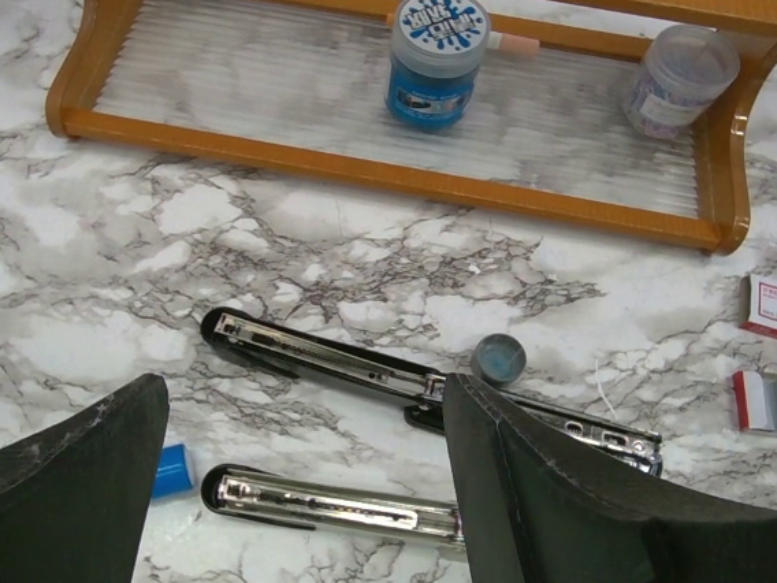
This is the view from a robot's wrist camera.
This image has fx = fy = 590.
the blue jar at 441,28 forward separation from the fingertips along the approach axis: 311 millimetres
the blue jar at 441,28 lateral side vs the fingertips: right
